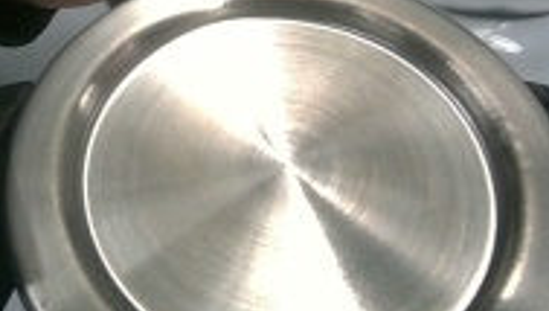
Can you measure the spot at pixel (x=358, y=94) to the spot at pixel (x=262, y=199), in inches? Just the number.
0.7
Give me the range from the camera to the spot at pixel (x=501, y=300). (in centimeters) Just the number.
7.1
